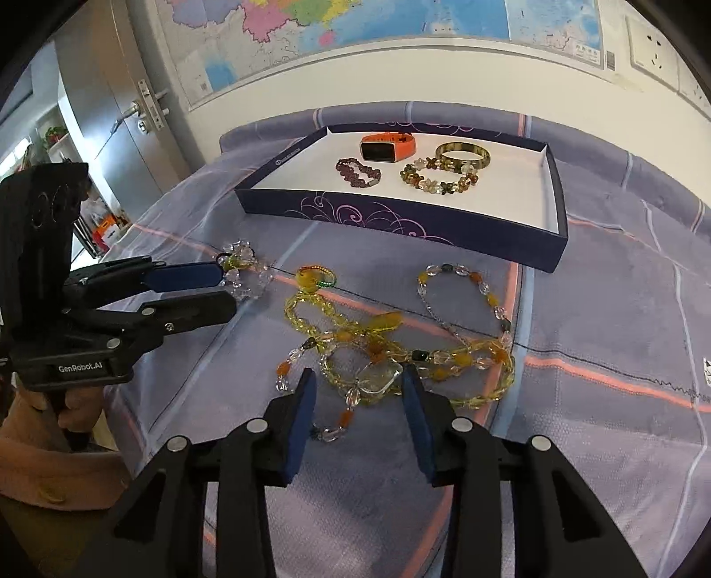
**Question:** how much deeper in the frame is point [543, 109] than point [424, 264]
[m]
**Answer:** 0.055 m.

**Question:** Check whether the distance from the camera to point [493, 257] exceeds 0.07 m. Return a boolean.
**Answer:** True

**Question:** how far away is point [569, 270] from the camera in this shot
[m]
**Answer:** 0.145 m.

**Question:** Roughly how far is point [424, 264] from point [201, 387] in the actual scene (m)?
**Answer:** 0.163 m.

**Question:** Distance between point [493, 257] and point [464, 451] please
[m]
**Answer:** 0.138 m.

**Question:** Estimate the camera's range to point [464, 451]. [m]
**Answer:** 0.067 m.

**Question:** what depth is point [472, 254] at
[m]
**Answer:** 0.170 m.

**Question:** I want to know how far point [201, 387] is from the camera. [m]
**Answer:** 0.147 m.

